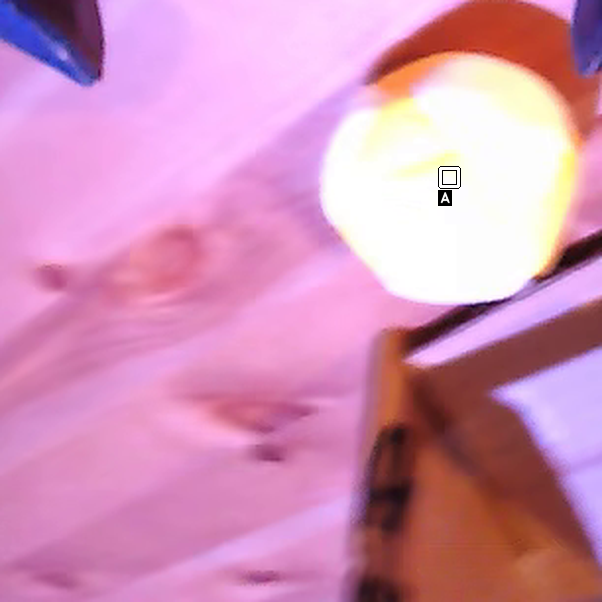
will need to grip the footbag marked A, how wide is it 5.5 centimetres
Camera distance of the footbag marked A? 18.9 centimetres
